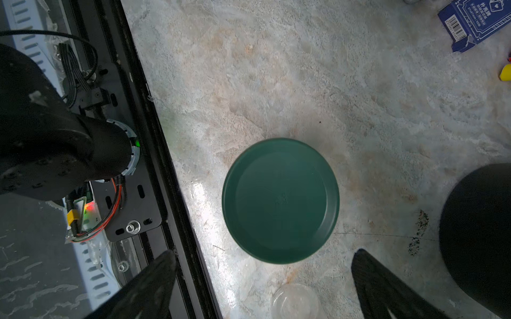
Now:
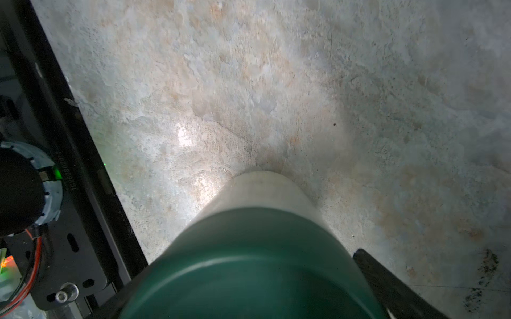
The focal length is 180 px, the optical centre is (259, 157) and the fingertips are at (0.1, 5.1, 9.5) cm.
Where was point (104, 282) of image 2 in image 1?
[159, 221]
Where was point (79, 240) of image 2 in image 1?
[145, 189]
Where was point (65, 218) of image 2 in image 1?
[138, 174]
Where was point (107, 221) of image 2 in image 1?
[163, 180]
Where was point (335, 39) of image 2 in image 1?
[320, 71]
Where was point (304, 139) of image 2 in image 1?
[300, 131]
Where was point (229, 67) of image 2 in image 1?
[254, 83]
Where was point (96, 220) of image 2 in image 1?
[156, 178]
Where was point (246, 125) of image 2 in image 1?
[263, 119]
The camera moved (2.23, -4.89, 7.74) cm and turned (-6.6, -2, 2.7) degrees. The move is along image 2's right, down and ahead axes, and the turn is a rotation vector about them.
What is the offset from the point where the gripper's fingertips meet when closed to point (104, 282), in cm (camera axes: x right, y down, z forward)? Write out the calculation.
In image 1: (159, 221)
Lens distortion: small
Without the rotation = (159, 221) rotated by (6.6, 2, -2.7) degrees = (173, 202)
Shift in y = 202 - 282 = -80 px
Pixels from centre = 202 - 157 = 45 px
Depth = (focal length × move down - pixels from centre × move ahead) / shift = (180 × (-4.89) - 45 × 7.74) / (-80) = (-880.2 - 348.3) / (-80) = -1228.5 / (-80) = 15.4 cm
Right of the camera ≈ -13.4 cm
Down from the camera ≈ 10.0 cm
Offset = (right, down, depth) - fingertips = (-13.4, 10.0, 15.4) - (0.1, 5.1, 9.5) = (-13.5, 4.9, 5.9) cm
If I closed now, would that point be between the fingertips? no
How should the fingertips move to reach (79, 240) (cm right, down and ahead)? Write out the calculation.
In image 1: (145, 189)
Lens distortion: small
Without the rotation = (145, 189) rotated by (6.6, 2, -2.7) degrees = (156, 172)
Shift in x = 156 - 79 = 77 px
Pixels from centre = 156 - 259 = -103 px
Depth = (focal length × move right - pixels from centre × move ahead) / shift = (180 × 2.23 - (-103) × 7.74) / 77 = (401.4 - (-797.22)) / 77 = 1198.62 / 77 = 15.6 cm
Right of the camera ≈ -15.8 cm
Down from the camera ≈ 6.7 cm
Offset = (right, down, depth) - fingertips = (-15.8, 6.7, 15.6) - (0.1, 5.1, 9.5) = (-15.9, 1.6, 6.1) cm
If I closed now, would that point be between the fingertips? no
